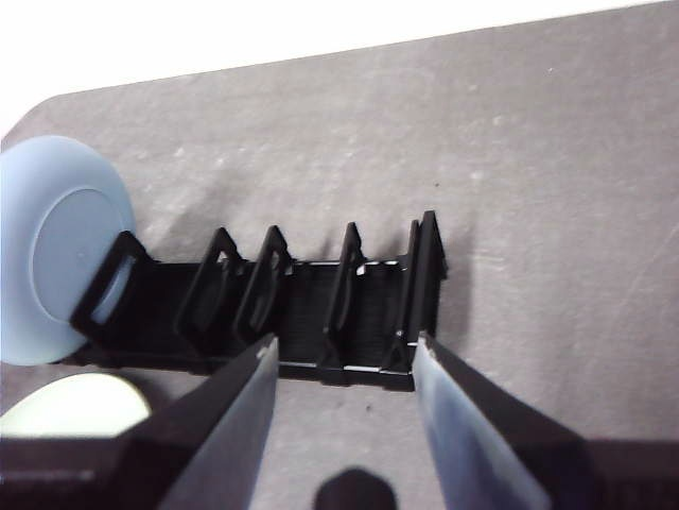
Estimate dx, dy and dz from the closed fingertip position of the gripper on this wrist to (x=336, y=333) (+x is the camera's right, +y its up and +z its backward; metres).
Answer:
(-0.008, -0.033, -0.220)

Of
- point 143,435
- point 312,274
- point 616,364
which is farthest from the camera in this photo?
point 312,274

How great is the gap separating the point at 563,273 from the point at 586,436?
0.130 m

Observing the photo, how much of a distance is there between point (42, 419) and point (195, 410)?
0.472 m

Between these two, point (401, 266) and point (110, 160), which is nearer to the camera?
point (401, 266)

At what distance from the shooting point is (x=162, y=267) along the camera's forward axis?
507 millimetres

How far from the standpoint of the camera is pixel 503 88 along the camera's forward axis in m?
0.552

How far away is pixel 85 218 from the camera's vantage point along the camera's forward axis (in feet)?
1.360

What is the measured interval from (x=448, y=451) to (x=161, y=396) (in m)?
0.392

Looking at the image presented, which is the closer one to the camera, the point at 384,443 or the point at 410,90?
the point at 384,443

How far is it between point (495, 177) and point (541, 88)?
13.9cm

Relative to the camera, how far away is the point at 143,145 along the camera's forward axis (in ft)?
2.347

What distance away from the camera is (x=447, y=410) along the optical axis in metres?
0.104

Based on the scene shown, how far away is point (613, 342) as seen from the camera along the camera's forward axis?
347 millimetres

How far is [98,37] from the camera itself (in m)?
0.805

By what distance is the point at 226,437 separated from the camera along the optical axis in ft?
0.290

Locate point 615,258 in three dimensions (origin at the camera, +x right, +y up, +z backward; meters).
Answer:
(0.215, -0.004, -0.386)

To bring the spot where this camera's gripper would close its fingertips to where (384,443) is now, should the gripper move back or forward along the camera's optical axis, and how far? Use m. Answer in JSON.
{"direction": "forward", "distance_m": 0.218}

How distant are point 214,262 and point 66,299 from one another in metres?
0.126

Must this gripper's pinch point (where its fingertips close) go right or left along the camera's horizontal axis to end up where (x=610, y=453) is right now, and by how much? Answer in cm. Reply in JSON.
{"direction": "right", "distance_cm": 3.1}

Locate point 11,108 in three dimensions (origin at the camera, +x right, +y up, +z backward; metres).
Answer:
(-0.650, 0.279, -0.923)

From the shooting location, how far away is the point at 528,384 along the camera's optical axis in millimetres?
348

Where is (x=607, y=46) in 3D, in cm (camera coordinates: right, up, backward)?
(29.3, 23.4, -54.3)

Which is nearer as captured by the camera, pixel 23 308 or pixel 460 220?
pixel 23 308

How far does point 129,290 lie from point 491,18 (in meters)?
0.558

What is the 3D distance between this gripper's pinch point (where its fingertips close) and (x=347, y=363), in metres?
0.251

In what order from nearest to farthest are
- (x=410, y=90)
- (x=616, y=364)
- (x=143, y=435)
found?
(x=143, y=435) → (x=616, y=364) → (x=410, y=90)
